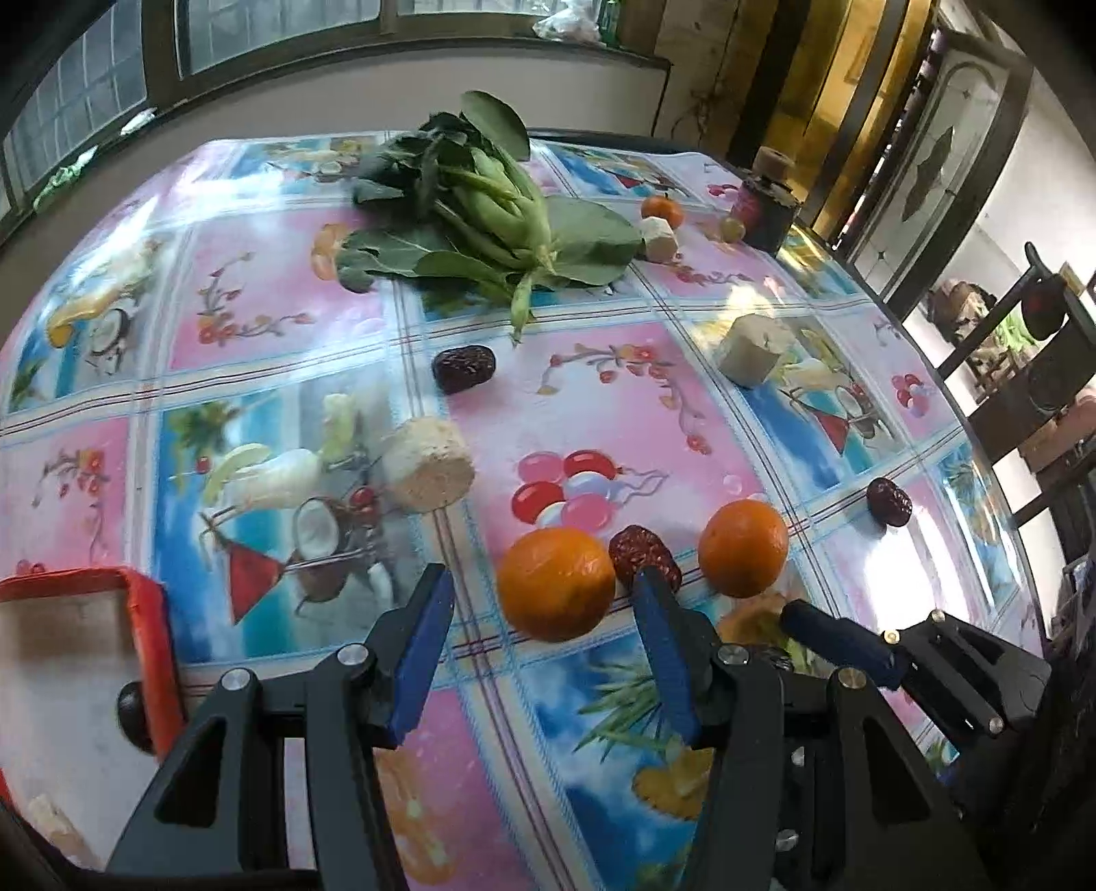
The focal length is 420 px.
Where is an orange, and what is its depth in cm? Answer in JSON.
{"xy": [555, 583], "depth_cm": 10.9}
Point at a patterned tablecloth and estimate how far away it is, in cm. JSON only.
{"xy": [275, 288], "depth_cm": 18.3}
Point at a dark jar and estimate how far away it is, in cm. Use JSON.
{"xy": [764, 199], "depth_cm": 25.6}
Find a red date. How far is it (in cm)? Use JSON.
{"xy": [644, 549], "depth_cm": 13.6}
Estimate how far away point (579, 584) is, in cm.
11.1
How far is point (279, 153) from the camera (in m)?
0.223
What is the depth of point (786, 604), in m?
0.140
